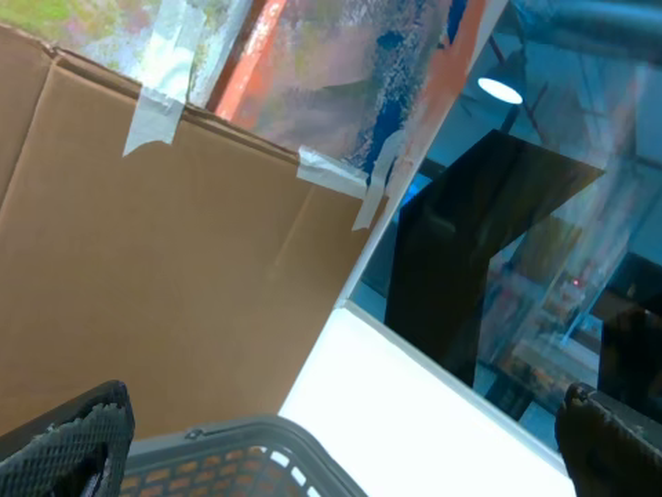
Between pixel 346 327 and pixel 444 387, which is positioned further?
pixel 346 327

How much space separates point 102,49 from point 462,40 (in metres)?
0.61

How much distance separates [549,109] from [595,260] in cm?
26.8

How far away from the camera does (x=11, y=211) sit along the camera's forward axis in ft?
1.37

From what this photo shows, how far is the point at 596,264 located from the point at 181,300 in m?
0.62

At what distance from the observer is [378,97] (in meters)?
0.70

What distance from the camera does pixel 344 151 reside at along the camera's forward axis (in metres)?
0.71

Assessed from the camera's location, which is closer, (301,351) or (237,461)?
(237,461)

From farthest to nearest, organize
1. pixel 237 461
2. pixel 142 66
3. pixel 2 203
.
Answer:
1. pixel 237 461
2. pixel 142 66
3. pixel 2 203

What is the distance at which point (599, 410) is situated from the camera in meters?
0.08

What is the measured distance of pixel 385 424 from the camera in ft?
2.75

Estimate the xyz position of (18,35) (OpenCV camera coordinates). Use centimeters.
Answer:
(-24.9, -17.0, 36.0)

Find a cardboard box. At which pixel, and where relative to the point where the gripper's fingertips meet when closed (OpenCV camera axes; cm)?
[105,262], offset (-25.4, -1.8, 41.2)

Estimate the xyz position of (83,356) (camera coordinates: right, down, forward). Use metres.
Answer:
(-0.299, 0.131, 0.545)

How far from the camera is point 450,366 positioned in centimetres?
80.2

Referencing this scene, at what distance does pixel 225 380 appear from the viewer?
0.77 metres

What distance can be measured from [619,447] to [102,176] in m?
0.49

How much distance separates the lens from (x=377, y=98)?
2.302 feet
